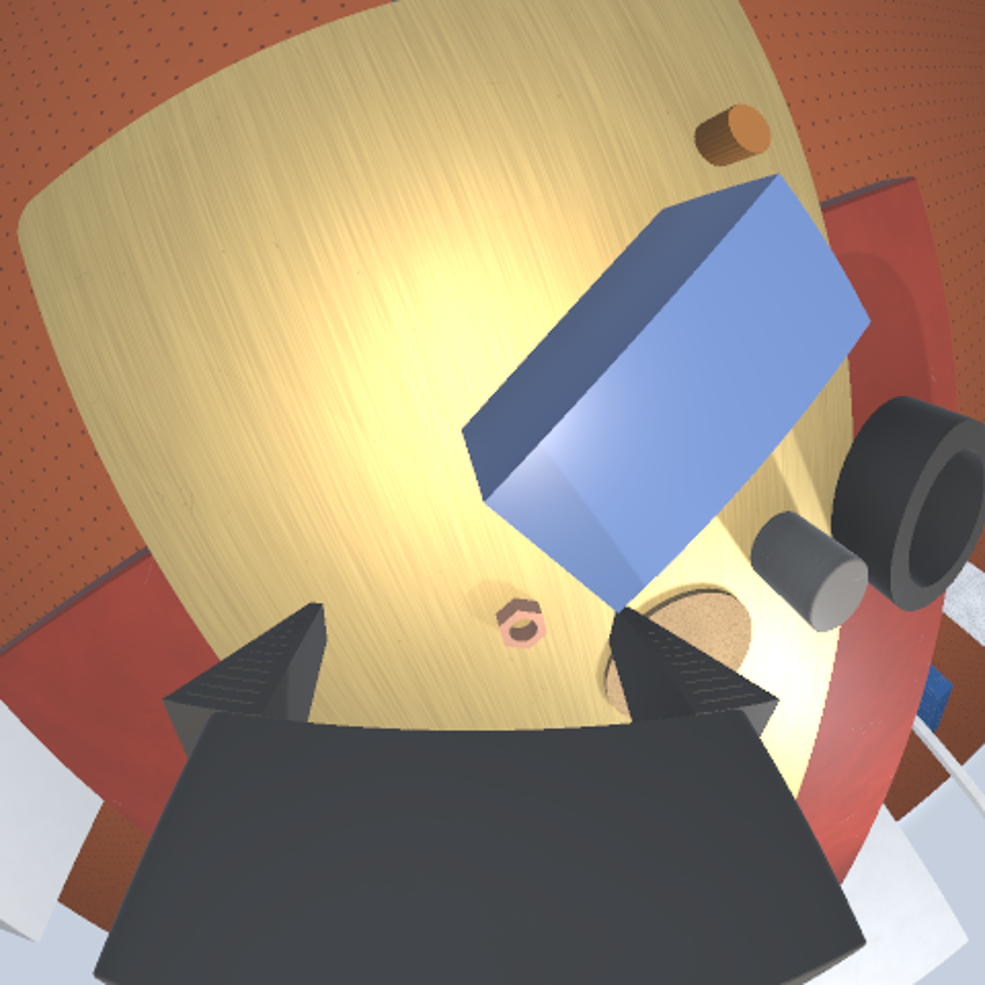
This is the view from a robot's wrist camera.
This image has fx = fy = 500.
the roll of tape at [897, 489] ahead of fingertips along the gripper's axis: 1.3 cm
end effector line-up move for the cylinder at [809, 571]: Right: 14.3 cm, up: 1.1 cm
the cylinder at [809, 571] forward distance from tips along the gripper's axis: 0.9 cm
Wrist camera up/down from the gripper axis toward the cap at [733, 136]: Up
pixel [495, 50] lateral offset from jaws: Right: 0.9 cm
